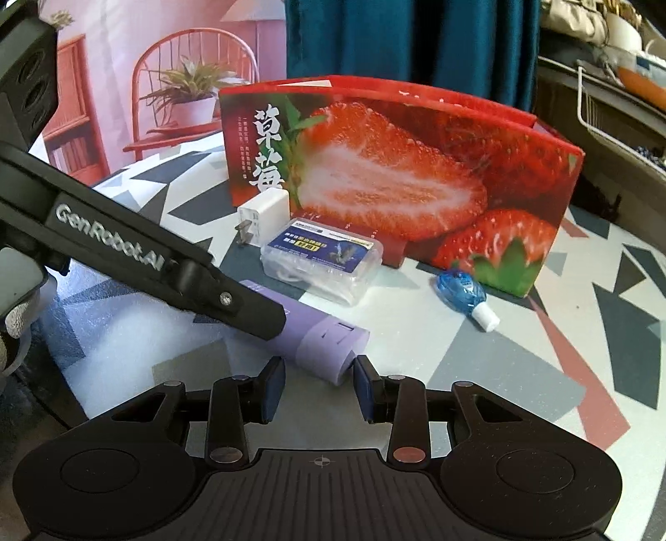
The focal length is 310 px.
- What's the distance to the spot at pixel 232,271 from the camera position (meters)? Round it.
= 0.24
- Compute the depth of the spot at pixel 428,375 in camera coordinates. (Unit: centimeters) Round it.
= 17
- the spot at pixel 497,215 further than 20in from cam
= no
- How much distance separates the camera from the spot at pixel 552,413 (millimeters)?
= 139
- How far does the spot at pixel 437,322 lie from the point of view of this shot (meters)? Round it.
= 0.20
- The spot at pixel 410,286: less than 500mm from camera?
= yes
